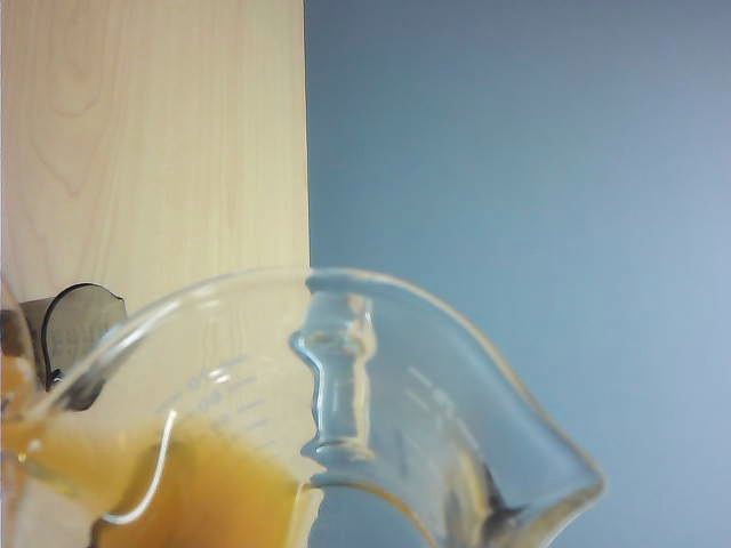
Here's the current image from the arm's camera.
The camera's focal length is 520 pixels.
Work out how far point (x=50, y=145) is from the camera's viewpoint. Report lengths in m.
About 0.346m
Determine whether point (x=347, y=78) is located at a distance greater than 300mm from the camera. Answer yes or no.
Yes
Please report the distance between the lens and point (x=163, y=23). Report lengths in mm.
About 484mm
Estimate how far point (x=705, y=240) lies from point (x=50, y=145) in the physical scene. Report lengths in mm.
About 647mm
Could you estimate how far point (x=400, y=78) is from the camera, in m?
About 0.746m
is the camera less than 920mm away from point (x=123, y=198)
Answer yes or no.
Yes
